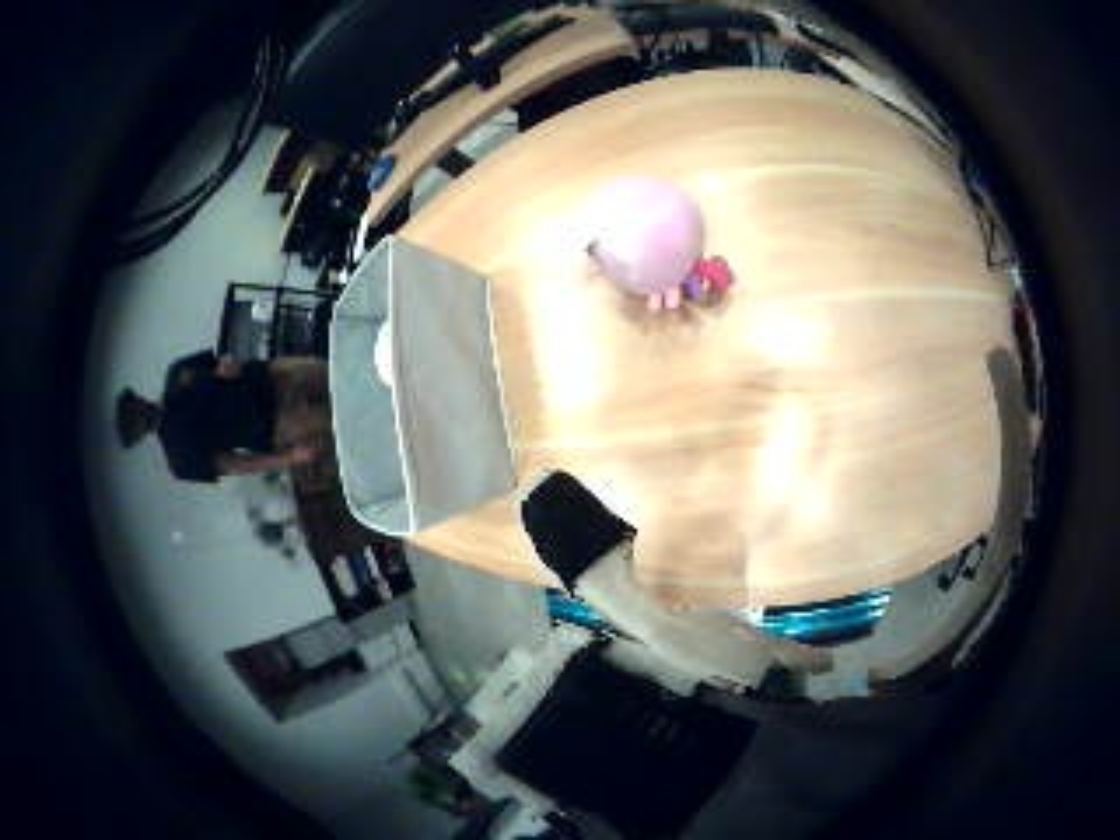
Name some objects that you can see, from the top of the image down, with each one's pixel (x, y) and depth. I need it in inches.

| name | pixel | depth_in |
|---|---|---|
| pink balloon | [645, 232] | 6.8 |
| small pink toy | [708, 278] | 7.6 |
| gray fabric storage bin | [418, 453] | 9.4 |

